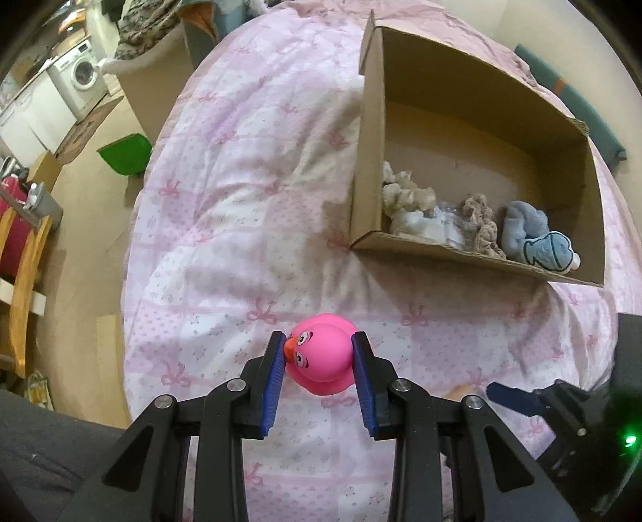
foreground pick, point x=313, y=406 vs the green bin @ x=124, y=154	Point x=313, y=406
distance the quilted bed @ x=240, y=200 to the green bin @ x=124, y=154	93.1 cm
measured depth of the quilted bed @ x=240, y=200	21.9 cm
the pink rubber duck @ x=321, y=355 depth value	9.7 cm
viewer distance to point x=410, y=159	21.9 cm
point x=200, y=410 distance to camera	6.4 cm
